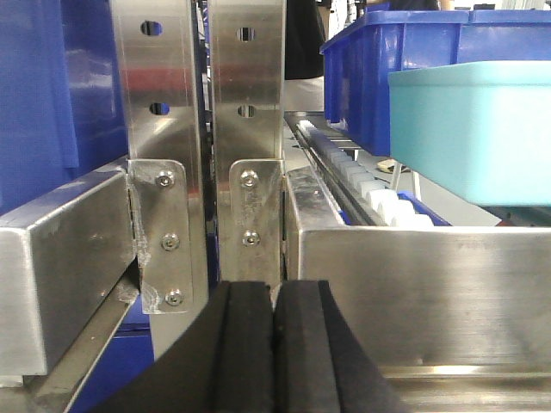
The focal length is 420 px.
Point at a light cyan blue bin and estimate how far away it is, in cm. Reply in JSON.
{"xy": [471, 124], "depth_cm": 31.1}
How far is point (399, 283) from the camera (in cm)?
20.0
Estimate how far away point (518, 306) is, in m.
0.203
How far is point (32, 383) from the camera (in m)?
0.214
